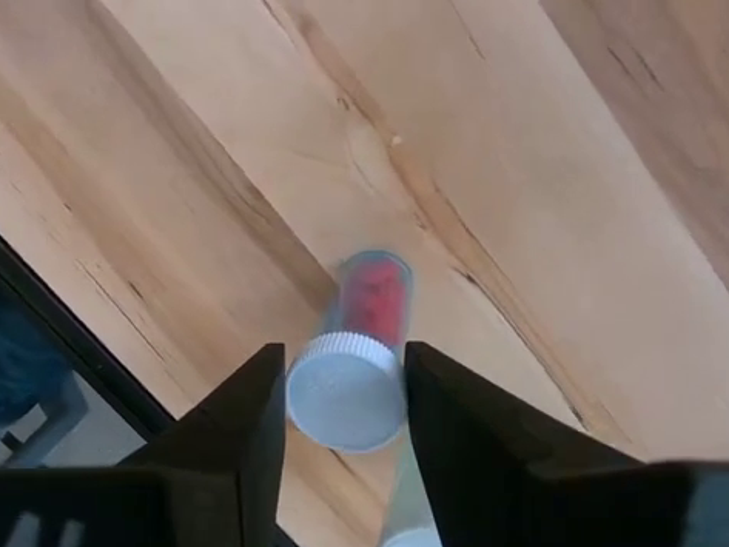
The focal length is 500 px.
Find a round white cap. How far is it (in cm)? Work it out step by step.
Pixel: (347, 406)
Edges: (339, 331), (351, 451)
Size in pixels = sqrt((351 - 339)^2 + (451 - 331)^2) = 121 px
Actual size ≈ 2.6 cm
Depth = focal length * actual size / size in pixels = 500 * 2.6 / 121 = 10.7 cm
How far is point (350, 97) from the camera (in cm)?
13.3
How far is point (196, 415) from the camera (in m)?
0.07
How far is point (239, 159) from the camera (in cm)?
15.0
